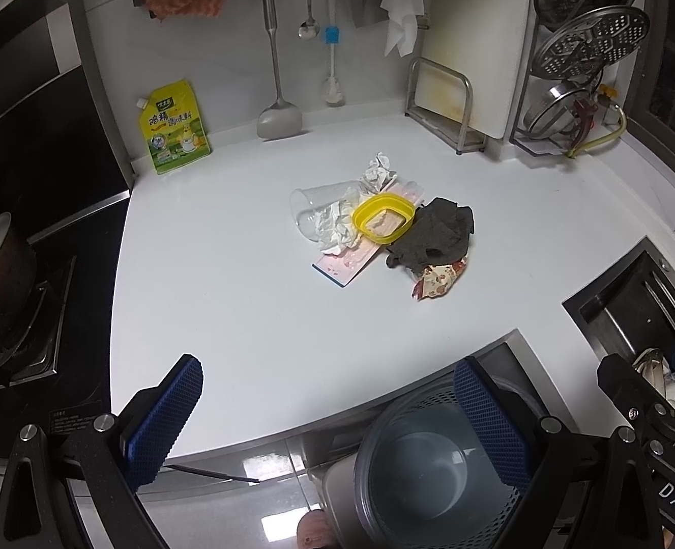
Checking the printed snack wrapper at pixel (439, 278) against the grey perforated bin at pixel (431, 479), the one with less depth is the printed snack wrapper.
The yellow pouch at pixel (174, 128) has a depth from the camera of 51.7 centimeters.
The depth of the yellow plastic lid at pixel (384, 223) exceeds that of the spot at (143, 408) by 33.0 centimeters.
From the camera's viewpoint, the farther of the spot at (547, 134) and the dark grey rag at pixel (436, 232) is the spot at (547, 134).
Along the optical axis, the pink flat packet at pixel (355, 261) is offset behind the spot at (260, 382) by 8.8 centimeters.
The range from the camera to the spot at (372, 61) is 58.2 centimeters.
